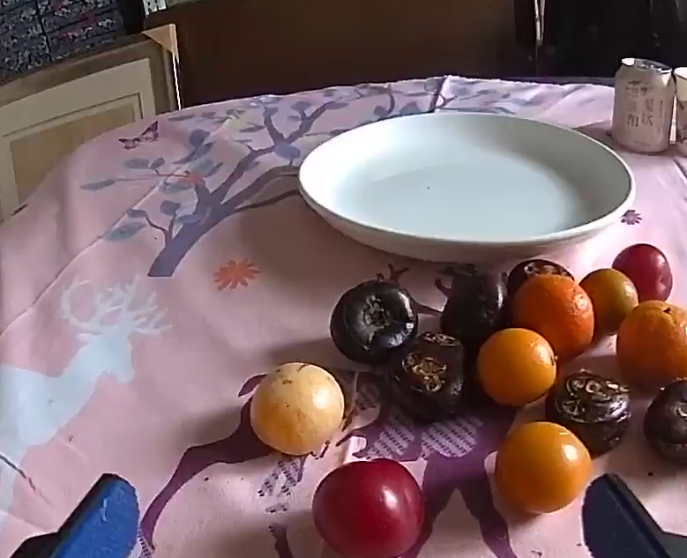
Q1. Depth check: is point (570, 64) in front of point (369, 143) from the camera's point of view?
A1. no

Q2. ok so point (165, 18) and point (556, 512), which one is further away from the camera in this shot
A2. point (165, 18)

Q3. How far is point (499, 64) from me, looking through this camera?
A3. 122.0 cm

Q4. Estimate the camera's range to point (372, 249).
A4. 37.2 cm

Q5. How long would a straight line from point (165, 18) to point (410, 248) be?
A5. 119.0 cm

